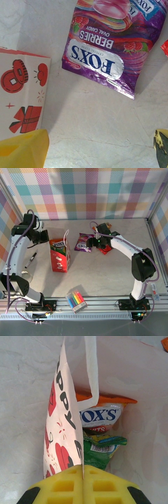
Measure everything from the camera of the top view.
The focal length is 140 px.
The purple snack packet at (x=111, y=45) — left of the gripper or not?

No

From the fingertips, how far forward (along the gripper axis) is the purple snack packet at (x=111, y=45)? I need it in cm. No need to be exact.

That'd be 11 centimeters.

